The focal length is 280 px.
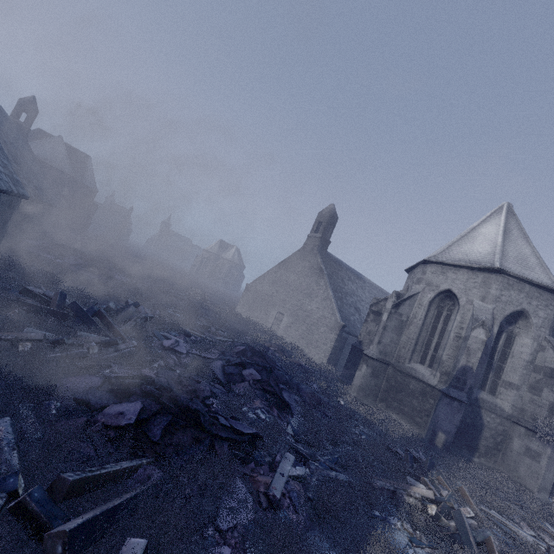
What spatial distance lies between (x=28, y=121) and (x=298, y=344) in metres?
38.4

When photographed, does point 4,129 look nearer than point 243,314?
Yes

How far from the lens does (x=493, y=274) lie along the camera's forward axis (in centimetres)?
1127

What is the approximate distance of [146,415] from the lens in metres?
4.23

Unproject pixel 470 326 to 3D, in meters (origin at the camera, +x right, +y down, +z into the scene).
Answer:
(7.45, 1.92, 10.67)

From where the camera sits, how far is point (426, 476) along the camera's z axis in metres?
7.00

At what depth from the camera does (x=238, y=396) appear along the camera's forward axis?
7.43 metres

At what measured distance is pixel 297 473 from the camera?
5.27 metres

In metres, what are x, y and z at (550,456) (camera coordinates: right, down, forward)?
(9.26, 6.07, 9.37)

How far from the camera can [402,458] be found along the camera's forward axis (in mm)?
7707

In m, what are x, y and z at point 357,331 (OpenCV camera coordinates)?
(6.23, 4.17, 21.33)

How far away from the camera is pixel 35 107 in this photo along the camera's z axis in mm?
31203

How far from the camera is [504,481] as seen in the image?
30.8 ft

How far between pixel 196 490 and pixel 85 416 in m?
1.86

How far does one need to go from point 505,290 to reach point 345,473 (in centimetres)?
990

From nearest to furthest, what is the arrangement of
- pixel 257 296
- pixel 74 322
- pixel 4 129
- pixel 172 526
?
pixel 172 526
pixel 74 322
pixel 4 129
pixel 257 296

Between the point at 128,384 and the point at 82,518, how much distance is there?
7.92 feet

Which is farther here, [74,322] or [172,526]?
[74,322]

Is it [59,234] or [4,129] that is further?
[59,234]

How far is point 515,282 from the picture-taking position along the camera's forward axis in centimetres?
1105

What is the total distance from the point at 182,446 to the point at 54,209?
1306 inches

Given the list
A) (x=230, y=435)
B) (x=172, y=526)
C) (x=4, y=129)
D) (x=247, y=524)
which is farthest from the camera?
(x=4, y=129)

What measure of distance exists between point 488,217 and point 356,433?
41.1ft
